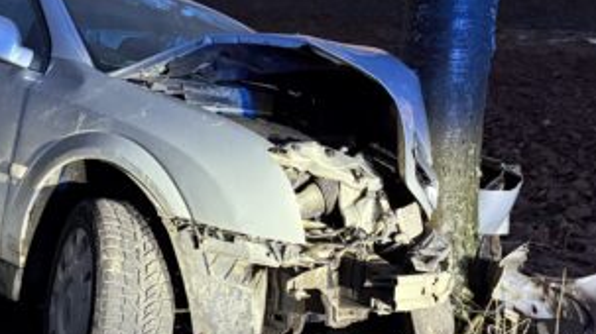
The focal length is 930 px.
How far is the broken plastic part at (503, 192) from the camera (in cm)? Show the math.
Opposite edges: (504, 161), (493, 236)
Actual span ≈ 38.0 cm
Span in pixels = √((504 - 493)² + (236 - 161)²) = 76 px
Distance from the camera = focal length × actual span / span in pixels = 930 × 38.0 / 76 = 465.0 cm
